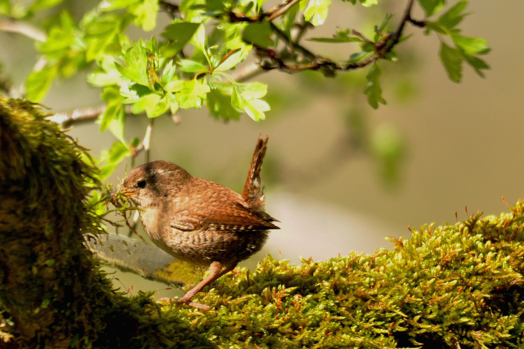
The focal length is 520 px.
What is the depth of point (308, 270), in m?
0.209
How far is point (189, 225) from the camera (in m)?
0.215
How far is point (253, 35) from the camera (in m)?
0.180
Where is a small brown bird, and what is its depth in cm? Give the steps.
Pixel: (201, 215)
Edge pixels: (121, 185), (264, 239)
Span in pixels = √((264 - 121)² + (239 - 185)²) = 153 px
Real span ≈ 6.5 cm
Distance from the camera = focal length · real span / span in pixels = 520 · 6.5 / 153 = 22.1 cm
